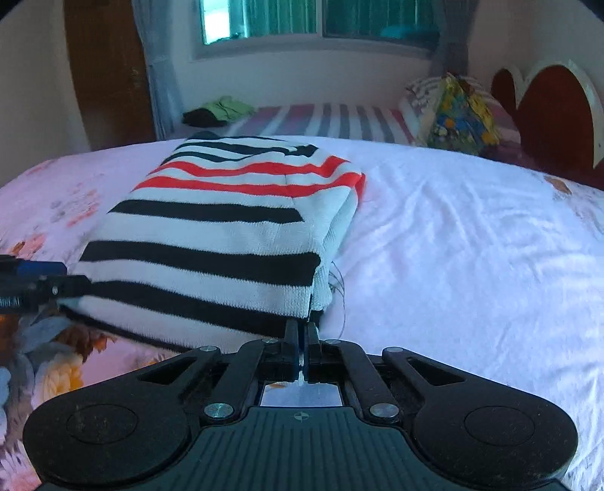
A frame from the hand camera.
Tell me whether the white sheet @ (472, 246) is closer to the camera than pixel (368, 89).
Yep.
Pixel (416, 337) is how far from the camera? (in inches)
Roughly 6.7 inches.
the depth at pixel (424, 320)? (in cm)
Roughly 17.8 centimetres.
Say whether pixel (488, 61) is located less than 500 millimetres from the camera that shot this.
Nope.
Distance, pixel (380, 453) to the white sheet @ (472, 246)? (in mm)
Roughly 242 millimetres.
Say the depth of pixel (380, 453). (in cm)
Roughly 4.3 centimetres.
